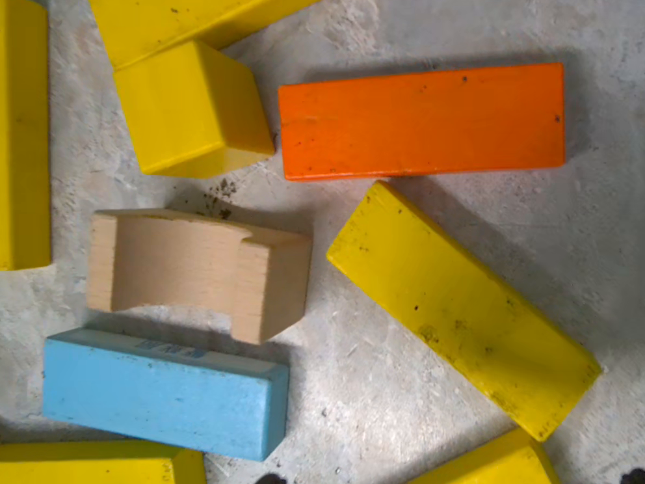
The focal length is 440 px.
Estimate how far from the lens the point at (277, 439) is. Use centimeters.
16.9 centimeters
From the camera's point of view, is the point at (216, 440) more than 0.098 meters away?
yes
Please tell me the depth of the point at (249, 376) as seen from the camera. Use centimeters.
16.1 centimeters
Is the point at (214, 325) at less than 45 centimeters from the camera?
yes
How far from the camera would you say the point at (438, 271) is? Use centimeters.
13.5 centimeters
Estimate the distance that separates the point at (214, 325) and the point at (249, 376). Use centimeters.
2.8 centimeters
